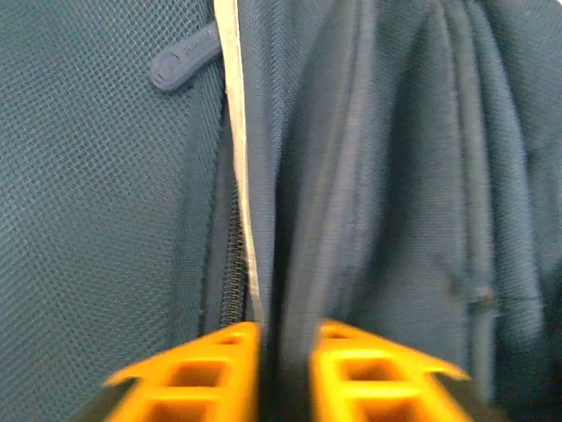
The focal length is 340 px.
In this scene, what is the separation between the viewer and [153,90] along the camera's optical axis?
4.05 inches

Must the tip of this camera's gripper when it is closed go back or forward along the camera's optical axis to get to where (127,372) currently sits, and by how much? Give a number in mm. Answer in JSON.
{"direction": "back", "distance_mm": 28}

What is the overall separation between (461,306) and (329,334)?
0.051 m

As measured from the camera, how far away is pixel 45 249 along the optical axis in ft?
0.326

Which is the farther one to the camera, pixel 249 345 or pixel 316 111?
pixel 316 111

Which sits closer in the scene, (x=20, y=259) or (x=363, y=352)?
(x=363, y=352)

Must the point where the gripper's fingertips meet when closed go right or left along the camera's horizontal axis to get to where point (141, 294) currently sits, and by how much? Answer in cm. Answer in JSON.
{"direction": "left", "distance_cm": 3.9}

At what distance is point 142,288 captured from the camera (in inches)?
3.81

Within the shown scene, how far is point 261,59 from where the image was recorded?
3.90 inches

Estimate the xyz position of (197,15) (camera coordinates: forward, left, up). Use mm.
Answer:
(101, 24, 58)

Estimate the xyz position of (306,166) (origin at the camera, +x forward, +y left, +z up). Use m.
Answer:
(0.096, -0.008, 0.012)

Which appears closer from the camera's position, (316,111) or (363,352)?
(363,352)

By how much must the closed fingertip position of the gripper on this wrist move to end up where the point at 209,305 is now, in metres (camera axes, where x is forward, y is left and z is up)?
(0.002, 0.020, 0.007)

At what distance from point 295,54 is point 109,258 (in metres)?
0.084

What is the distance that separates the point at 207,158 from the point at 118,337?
0.186 feet

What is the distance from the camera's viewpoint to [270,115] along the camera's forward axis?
0.099 metres

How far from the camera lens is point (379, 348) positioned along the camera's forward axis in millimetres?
72

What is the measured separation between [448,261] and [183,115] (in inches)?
3.69

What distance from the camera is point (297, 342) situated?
3.04 inches

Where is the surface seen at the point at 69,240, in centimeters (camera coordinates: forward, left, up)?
(10.0, 6.1, -0.9)

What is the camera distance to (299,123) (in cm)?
10.1

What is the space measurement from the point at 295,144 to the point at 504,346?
0.313ft

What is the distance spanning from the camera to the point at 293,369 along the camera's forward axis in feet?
0.251

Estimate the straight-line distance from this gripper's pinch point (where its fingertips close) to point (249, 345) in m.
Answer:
0.021

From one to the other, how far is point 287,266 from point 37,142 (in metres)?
0.083
